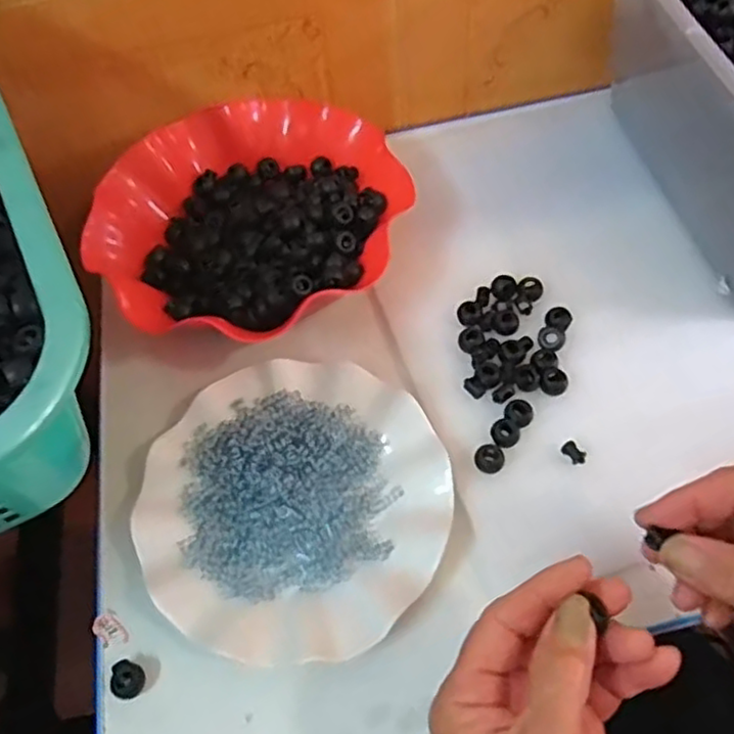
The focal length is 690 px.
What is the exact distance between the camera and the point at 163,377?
0.480 meters

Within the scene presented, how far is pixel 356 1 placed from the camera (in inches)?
20.29

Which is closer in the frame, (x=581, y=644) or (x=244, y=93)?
(x=581, y=644)

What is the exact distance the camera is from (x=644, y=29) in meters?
0.488

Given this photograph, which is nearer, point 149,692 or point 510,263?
point 149,692

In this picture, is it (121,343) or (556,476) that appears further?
(121,343)

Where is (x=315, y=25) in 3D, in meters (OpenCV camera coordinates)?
(-0.039, -0.260, 0.523)

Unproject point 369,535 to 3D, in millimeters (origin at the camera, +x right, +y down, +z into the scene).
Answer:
(1, 98, 402)

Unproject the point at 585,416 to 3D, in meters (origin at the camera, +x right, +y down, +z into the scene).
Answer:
(0.136, 0.031, 0.428)

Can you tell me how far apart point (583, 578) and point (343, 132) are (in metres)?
0.387

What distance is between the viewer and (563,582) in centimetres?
29.6

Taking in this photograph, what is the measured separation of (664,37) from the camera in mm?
457

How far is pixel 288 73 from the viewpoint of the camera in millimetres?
548

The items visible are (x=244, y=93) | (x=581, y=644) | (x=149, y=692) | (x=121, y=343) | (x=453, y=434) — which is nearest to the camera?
(x=581, y=644)

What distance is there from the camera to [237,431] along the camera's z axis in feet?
1.403

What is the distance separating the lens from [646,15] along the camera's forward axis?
18.80 inches

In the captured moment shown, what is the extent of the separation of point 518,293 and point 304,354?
0.510 ft

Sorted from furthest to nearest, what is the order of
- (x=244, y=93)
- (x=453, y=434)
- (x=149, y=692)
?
(x=244, y=93)
(x=453, y=434)
(x=149, y=692)

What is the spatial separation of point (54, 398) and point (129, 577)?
0.656 feet

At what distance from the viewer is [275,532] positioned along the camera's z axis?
0.405 meters

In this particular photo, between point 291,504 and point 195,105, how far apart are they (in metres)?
0.335

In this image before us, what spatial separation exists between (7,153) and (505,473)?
315mm

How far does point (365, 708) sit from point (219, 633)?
87 millimetres
